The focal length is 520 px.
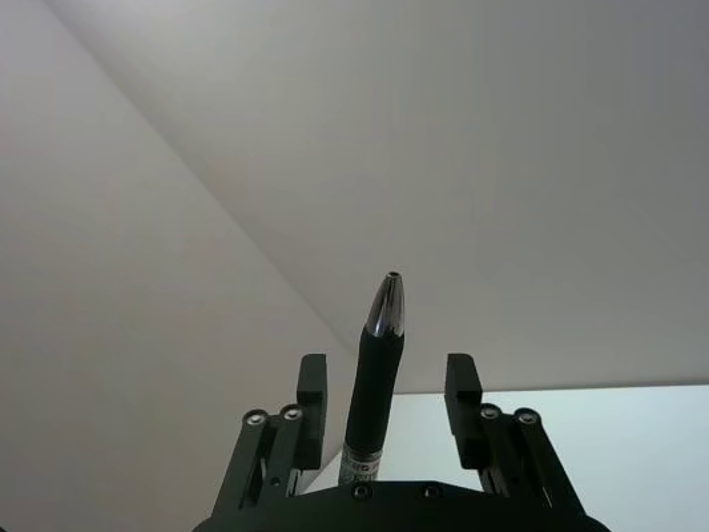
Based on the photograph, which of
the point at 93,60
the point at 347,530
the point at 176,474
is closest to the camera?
the point at 347,530

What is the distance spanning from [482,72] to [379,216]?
24.2 cm

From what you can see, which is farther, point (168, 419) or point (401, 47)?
point (168, 419)

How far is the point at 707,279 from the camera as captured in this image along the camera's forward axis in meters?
0.372

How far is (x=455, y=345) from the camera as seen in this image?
0.680 meters

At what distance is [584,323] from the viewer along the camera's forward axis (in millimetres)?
489

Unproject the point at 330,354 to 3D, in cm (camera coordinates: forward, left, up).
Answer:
(89.2, 4.1, -15.0)

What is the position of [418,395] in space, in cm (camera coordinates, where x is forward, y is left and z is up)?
(84.6, -10.3, -20.9)

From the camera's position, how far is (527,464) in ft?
0.462

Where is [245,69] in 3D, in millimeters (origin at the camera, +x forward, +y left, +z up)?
(586, 123, 222)

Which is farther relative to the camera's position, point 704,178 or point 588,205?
point 588,205

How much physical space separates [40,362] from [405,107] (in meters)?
0.579

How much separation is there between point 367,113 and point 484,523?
441 millimetres

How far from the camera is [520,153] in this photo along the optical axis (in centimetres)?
41.1

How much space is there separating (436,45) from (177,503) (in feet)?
2.226

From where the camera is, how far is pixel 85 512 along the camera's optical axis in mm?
674

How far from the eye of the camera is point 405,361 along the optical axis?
80.9 centimetres

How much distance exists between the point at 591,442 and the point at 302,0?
1.546 feet

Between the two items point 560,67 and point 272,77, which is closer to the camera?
point 560,67

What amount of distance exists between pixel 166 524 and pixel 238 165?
51.3 centimetres

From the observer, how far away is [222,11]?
1.779 ft

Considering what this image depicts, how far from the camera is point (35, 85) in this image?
75.9 centimetres

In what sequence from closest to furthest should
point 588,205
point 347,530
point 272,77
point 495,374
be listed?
point 347,530 → point 588,205 → point 272,77 → point 495,374
